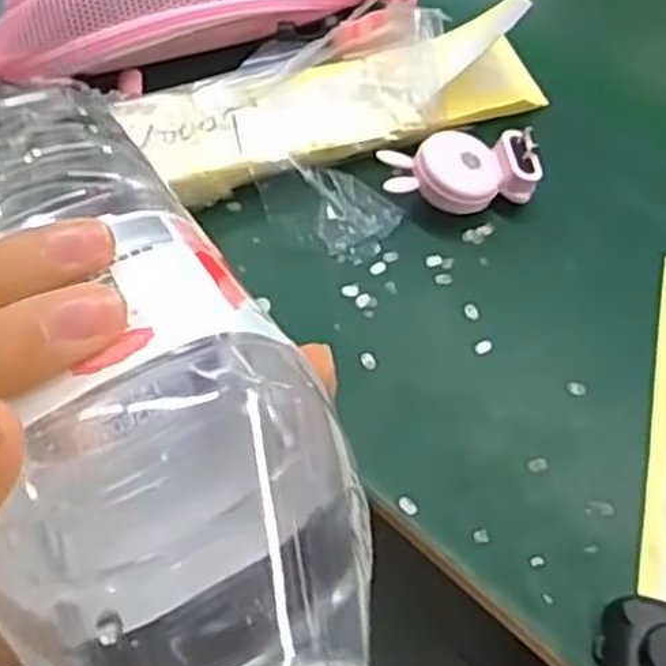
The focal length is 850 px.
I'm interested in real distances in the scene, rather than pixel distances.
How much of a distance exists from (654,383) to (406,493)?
0.149 meters

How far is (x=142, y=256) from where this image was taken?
161mm

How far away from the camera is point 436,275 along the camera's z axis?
502 mm

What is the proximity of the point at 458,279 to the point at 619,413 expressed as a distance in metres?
0.115

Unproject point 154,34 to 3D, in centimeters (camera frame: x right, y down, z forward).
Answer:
(-11.4, -19.1, 53.2)

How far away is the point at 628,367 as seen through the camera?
469mm

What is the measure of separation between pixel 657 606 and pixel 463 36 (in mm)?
339

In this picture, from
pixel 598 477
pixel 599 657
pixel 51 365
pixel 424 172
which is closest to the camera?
pixel 51 365

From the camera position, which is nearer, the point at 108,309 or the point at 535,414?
the point at 108,309

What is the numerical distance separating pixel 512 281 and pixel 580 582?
16.9cm

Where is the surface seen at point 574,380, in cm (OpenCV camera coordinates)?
(13.1, 2.5, 46.9)

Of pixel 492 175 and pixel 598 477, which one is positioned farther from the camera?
pixel 492 175

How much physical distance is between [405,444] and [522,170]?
0.579 ft

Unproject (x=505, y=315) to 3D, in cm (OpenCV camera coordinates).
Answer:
(9.9, -1.1, 48.9)

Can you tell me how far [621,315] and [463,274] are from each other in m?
0.092

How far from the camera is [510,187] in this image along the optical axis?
1.650 ft

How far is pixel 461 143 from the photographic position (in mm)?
506

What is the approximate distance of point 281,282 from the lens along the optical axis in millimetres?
502

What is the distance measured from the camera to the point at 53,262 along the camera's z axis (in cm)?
15.3

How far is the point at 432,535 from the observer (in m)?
0.430

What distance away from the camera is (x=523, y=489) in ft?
1.459

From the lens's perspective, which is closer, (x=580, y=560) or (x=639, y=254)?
(x=580, y=560)

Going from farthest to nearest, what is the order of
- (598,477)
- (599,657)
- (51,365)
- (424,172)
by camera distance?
1. (424,172)
2. (598,477)
3. (599,657)
4. (51,365)
